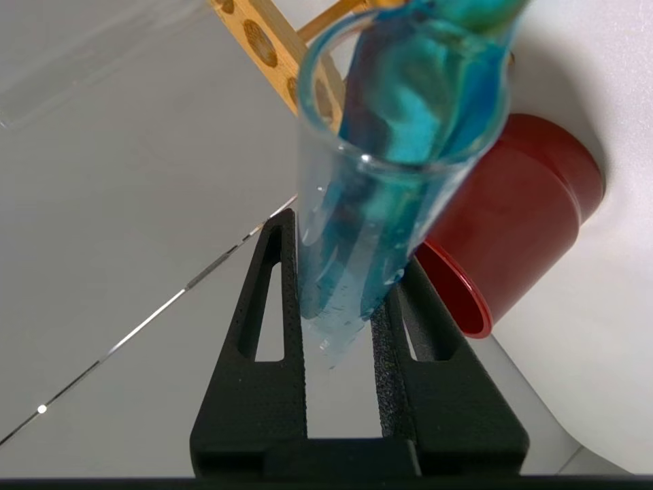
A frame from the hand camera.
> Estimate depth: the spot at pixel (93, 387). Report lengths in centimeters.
roughly 36.4 cm
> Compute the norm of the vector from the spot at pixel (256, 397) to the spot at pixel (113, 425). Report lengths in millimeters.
roughly 367 mm
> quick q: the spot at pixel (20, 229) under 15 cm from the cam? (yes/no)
no
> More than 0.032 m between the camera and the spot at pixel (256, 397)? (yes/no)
yes
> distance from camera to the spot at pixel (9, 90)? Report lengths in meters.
roughly 0.333 m
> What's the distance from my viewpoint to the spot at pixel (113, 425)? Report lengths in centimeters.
roughly 37.0 cm
